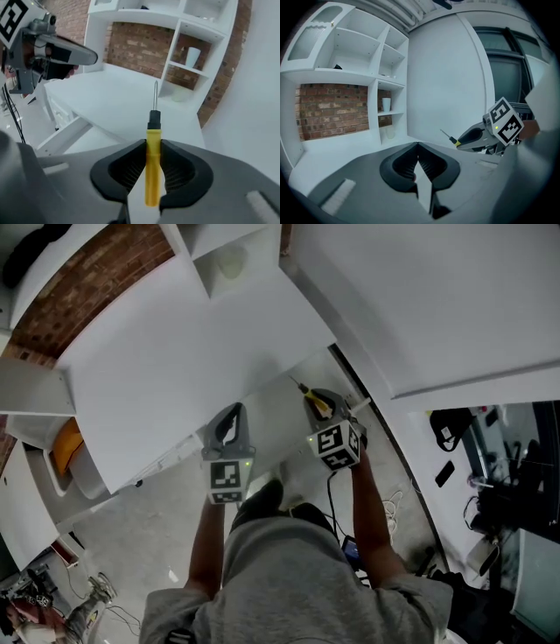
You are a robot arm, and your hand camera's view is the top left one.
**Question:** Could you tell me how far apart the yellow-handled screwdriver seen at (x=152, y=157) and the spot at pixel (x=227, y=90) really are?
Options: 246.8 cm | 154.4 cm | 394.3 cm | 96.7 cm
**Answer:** 96.7 cm

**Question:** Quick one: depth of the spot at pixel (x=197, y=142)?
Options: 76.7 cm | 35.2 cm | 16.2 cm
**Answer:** 35.2 cm

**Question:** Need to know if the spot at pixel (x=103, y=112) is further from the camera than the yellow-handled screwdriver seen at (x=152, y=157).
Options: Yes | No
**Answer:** Yes

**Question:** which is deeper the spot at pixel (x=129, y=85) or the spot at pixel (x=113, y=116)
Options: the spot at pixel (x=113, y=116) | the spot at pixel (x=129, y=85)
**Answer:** the spot at pixel (x=129, y=85)

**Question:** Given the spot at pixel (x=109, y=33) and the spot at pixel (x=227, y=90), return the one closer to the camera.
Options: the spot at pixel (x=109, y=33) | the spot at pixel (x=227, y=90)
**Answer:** the spot at pixel (x=227, y=90)

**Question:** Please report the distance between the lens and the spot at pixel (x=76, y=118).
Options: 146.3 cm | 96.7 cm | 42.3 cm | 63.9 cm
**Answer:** 42.3 cm

